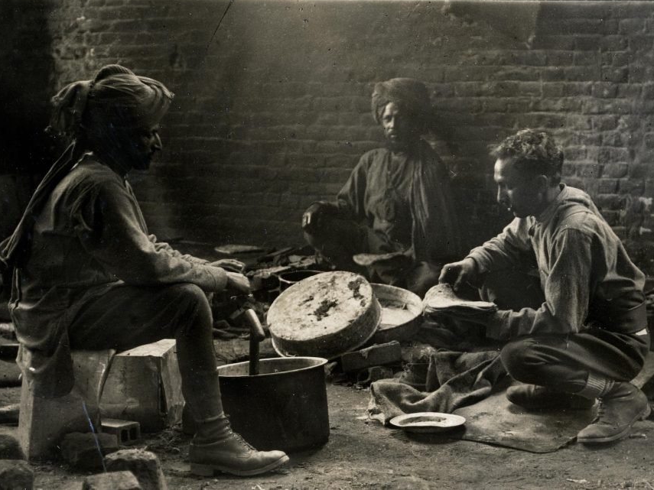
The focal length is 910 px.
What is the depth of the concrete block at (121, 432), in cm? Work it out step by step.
Opposite edges: (100, 430), (141, 434)
Actual size ≈ 21.2 cm
Size in the image = √((141 - 100)² + (434 - 430)²) = 41 px
Distance from the camera = focal length × actual size / size in the image = 910 × 21.2 / 41 = 470.5 cm
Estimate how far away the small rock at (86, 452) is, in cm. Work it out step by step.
Opposite edges: (59, 447), (119, 447)
Actual size ≈ 29.0 cm
Size in the image = 119 - 59 = 60 px
Distance from the camera = focal length × actual size / size in the image = 910 × 29.0 / 60 = 439.8 cm
